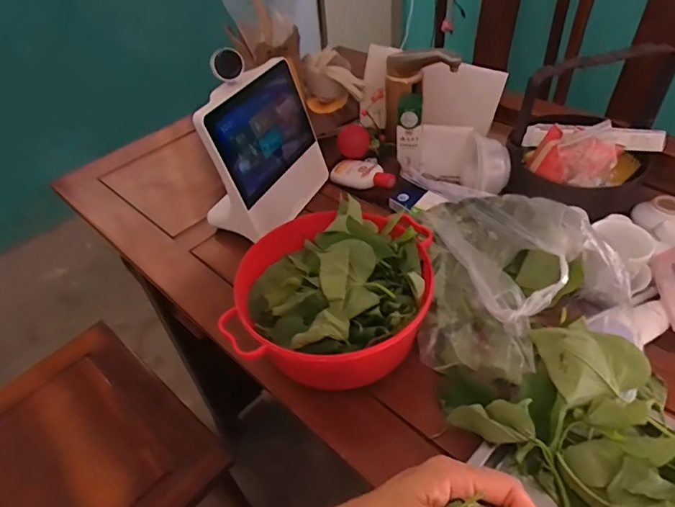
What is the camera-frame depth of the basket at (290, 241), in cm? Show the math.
Opposite edges: (220, 317), (425, 317)
True size parallel to the image plane ~ 23.0 cm
Apparent size = 425 - 220 = 205 px
Focal length ~ 470 px
Depth = focal length * true size / apparent size = 470 * 23.0 / 205 = 52.7 cm
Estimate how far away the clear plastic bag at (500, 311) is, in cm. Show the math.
Opposite edges: (433, 294), (631, 294)
True size parallel to the image plane ~ 21.9 cm
Apparent size = 631 - 433 = 198 px
Depth = focal length * true size / apparent size = 470 * 21.9 / 198 = 52.0 cm
